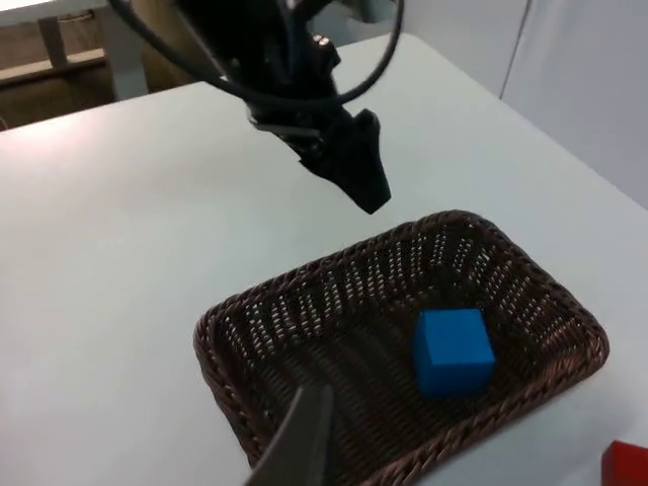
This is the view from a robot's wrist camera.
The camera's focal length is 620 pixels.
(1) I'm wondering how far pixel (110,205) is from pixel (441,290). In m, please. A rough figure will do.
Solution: 0.36 meters
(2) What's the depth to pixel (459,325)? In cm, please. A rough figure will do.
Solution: 49 centimeters
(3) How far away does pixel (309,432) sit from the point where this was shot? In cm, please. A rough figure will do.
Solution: 9 centimeters
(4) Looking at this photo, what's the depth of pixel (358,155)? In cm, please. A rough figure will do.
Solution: 40 centimeters
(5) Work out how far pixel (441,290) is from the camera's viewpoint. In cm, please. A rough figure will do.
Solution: 59 centimeters
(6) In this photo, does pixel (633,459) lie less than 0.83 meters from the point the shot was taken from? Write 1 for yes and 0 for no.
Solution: 1
